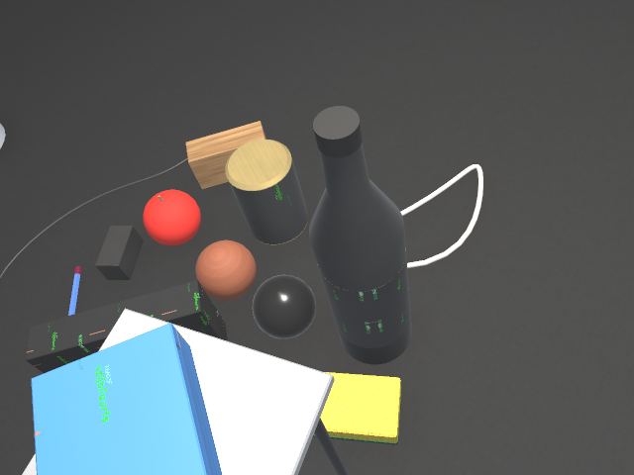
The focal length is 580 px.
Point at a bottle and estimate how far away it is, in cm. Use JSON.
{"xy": [360, 245], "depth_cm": 43.2}
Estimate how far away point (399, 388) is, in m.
0.549
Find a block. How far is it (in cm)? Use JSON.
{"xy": [119, 252], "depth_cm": 69.0}
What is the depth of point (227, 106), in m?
0.859
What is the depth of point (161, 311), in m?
0.558
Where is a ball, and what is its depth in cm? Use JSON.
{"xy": [283, 307], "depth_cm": 57.7}
